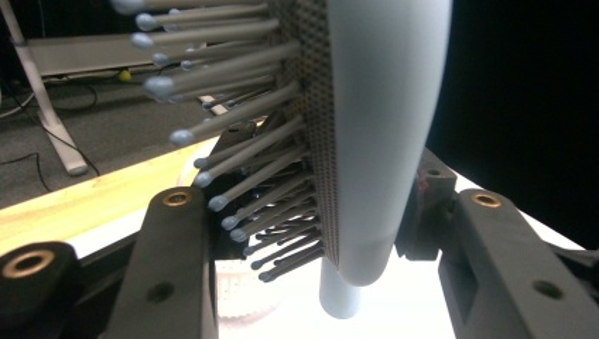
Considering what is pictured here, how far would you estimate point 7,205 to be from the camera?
42.14 inches

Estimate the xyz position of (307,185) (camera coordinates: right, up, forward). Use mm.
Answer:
(2, -4, 80)

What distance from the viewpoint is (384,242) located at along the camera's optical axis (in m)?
0.078

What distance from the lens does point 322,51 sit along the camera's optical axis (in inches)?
2.03

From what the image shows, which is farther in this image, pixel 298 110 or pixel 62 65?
pixel 62 65

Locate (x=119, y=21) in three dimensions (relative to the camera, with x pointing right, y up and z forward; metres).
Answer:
(-0.810, 0.665, 1.364)

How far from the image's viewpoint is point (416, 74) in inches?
1.93

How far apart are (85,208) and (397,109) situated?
42.0 cm

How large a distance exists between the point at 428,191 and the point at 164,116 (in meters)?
1.754

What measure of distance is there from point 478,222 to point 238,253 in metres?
0.062

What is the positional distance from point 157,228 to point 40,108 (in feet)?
5.563

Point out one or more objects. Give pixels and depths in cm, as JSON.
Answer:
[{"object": "brush", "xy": [384, 133], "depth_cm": 5.5}]

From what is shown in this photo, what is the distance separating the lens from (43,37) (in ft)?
3.984

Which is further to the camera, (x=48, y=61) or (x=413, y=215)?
(x=48, y=61)

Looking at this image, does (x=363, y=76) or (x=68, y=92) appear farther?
(x=68, y=92)

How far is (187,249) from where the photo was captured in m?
0.063

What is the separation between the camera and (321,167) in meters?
0.069

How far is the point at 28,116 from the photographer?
141.9 cm
